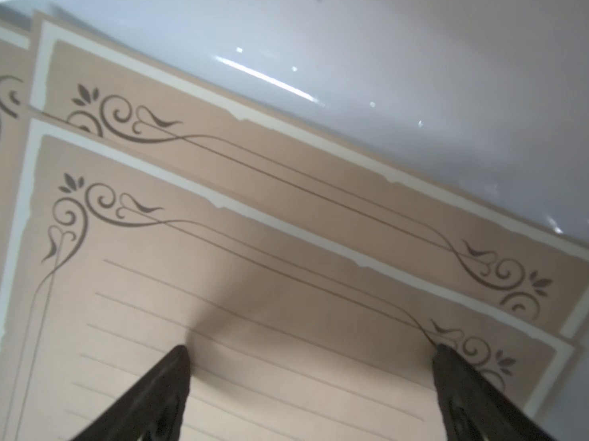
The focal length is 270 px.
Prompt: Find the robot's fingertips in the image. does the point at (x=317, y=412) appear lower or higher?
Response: lower

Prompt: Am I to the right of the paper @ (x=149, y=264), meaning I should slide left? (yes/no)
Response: yes

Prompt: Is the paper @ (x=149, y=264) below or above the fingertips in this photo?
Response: above

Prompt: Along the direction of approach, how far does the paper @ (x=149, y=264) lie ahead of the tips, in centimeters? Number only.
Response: 0.8

